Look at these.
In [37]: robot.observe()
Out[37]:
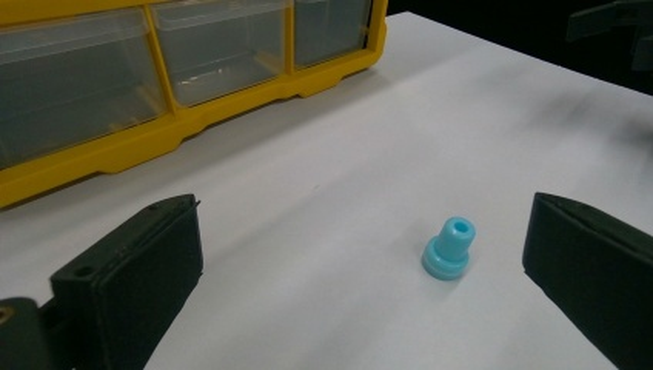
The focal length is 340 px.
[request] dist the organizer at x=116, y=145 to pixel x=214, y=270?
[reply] 0.123 meters
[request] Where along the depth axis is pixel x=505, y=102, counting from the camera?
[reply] 0.380 meters
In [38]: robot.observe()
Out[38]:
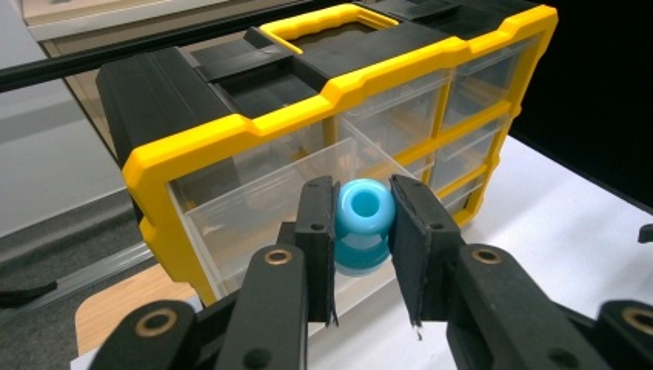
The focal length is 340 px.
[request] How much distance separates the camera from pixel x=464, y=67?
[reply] 0.281 meters
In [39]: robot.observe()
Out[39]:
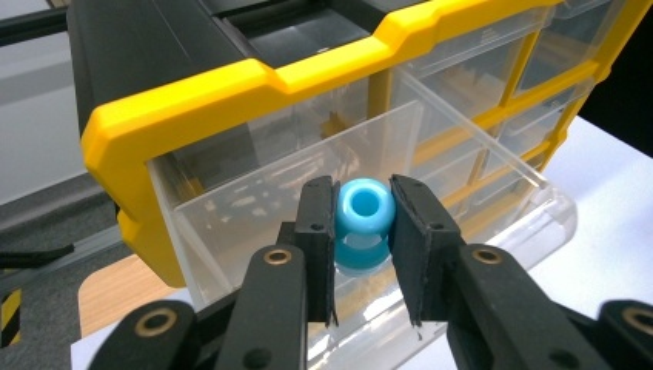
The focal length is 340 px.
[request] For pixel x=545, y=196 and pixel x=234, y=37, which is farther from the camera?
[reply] pixel x=234, y=37
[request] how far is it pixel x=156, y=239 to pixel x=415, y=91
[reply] 0.135 meters
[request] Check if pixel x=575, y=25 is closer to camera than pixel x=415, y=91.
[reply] no
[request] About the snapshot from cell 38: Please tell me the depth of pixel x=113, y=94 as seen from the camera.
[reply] 0.225 meters
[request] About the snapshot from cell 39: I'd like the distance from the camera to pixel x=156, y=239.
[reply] 0.147 meters
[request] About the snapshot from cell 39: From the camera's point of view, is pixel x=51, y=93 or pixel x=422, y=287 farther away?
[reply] pixel x=51, y=93
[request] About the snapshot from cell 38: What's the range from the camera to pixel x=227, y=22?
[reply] 0.954 meters
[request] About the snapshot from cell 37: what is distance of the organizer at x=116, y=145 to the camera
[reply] 0.240 meters
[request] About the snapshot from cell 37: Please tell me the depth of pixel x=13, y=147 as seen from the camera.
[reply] 0.208 meters
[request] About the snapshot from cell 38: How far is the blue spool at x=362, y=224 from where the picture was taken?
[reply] 0.094 meters
